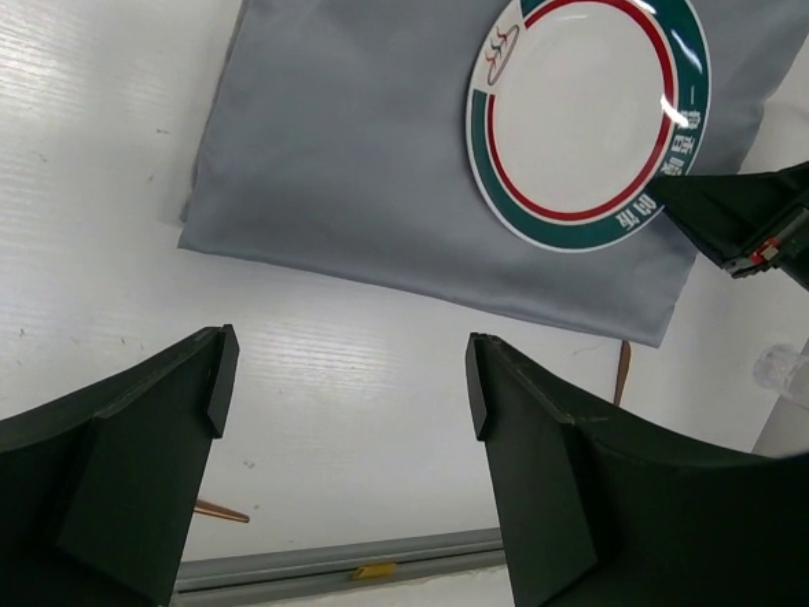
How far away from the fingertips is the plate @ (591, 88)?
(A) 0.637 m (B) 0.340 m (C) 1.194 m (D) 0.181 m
B
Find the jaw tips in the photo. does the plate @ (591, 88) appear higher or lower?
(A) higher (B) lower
A
